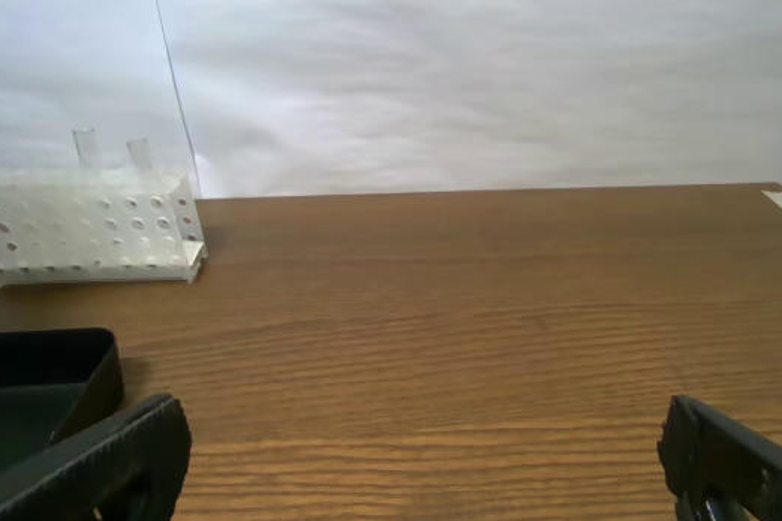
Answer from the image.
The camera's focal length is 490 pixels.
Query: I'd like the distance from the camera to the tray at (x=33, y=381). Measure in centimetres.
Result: About 33.1 cm
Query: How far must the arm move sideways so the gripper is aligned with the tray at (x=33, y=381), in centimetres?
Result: Left by 27.9 cm
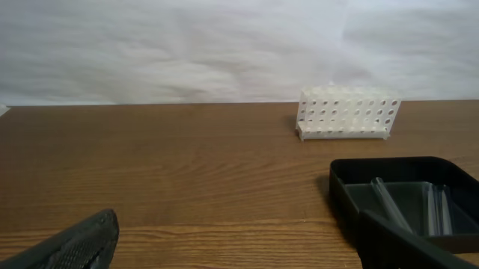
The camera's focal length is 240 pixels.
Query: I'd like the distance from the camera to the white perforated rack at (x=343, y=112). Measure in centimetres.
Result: About 45.8 cm
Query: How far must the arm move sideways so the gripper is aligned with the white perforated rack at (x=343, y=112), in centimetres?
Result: Right by 19.5 cm
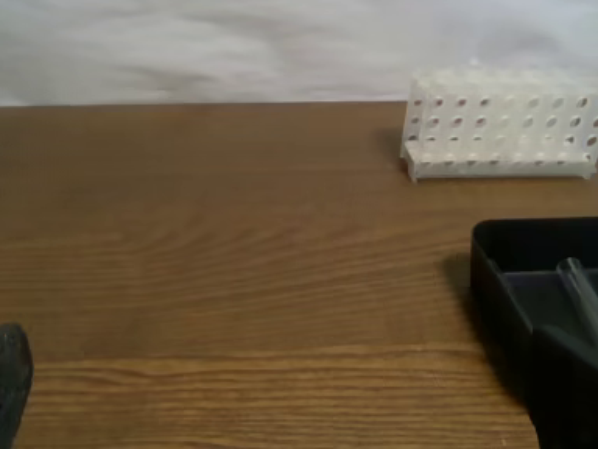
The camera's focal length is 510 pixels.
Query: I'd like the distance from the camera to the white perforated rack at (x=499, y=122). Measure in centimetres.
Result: About 45.7 cm
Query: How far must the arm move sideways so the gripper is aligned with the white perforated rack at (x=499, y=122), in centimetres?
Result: Right by 19.5 cm
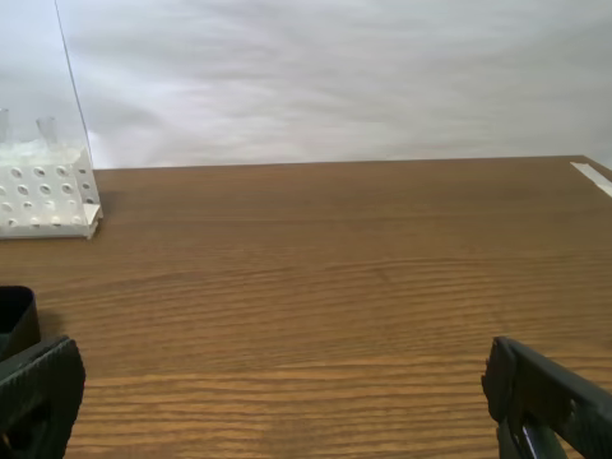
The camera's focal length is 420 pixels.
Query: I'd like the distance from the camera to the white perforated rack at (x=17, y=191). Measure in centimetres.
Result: About 42.2 cm
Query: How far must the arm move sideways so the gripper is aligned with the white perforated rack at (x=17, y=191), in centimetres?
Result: Left by 29.3 cm
